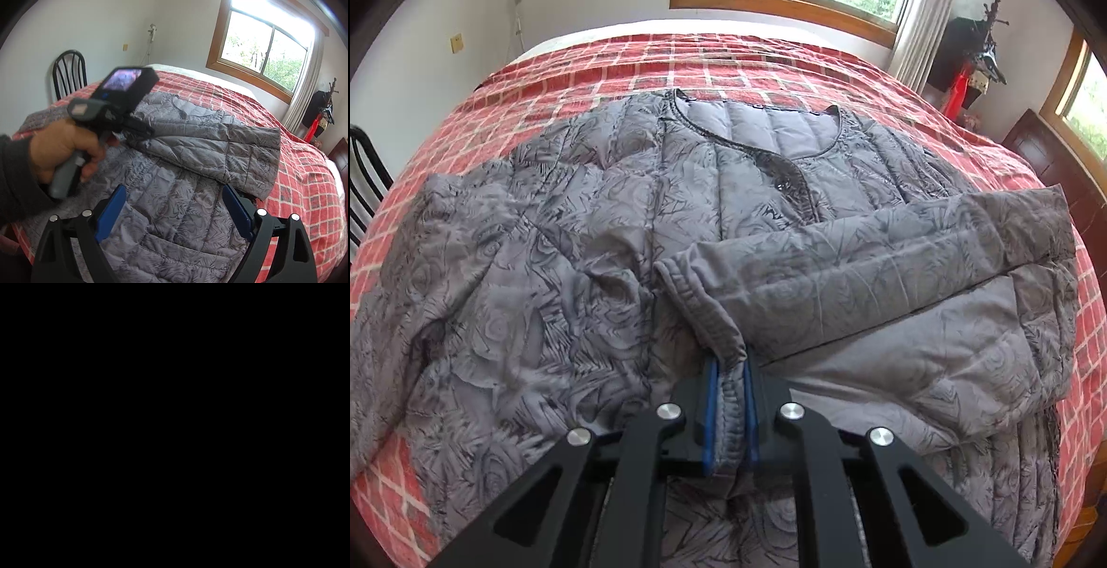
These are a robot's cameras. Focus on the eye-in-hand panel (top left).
Question: How much farther into the scene does the surface at <206, 134> lie than the surface at <87, 196>?
Answer: 98 mm

Question: How much farther into the scene does the surface at <178, 148> lie than the jacket at <174, 207>?
Answer: 61 mm

Question: How much farther into the scene does the surface at <240, 128> lie than the surface at <74, 146>?
Answer: 132 mm

Question: So how far away from us is the surface at <217, 149> in this picture?
Answer: 229 mm

Question: Report the depth value at the surface at <271, 166>.
Answer: 192 mm

Question: Not the pixel distance, the real one: how far is the jacket at <174, 207> from the surface at <87, 196>?
Answer: 123 mm

